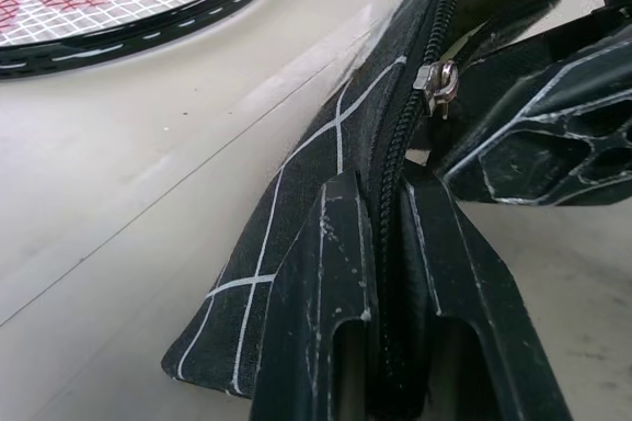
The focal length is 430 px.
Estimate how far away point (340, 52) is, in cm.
29.2
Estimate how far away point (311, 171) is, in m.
0.122
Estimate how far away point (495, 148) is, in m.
0.089
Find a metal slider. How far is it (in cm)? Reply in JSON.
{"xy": [438, 78], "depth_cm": 8.2}
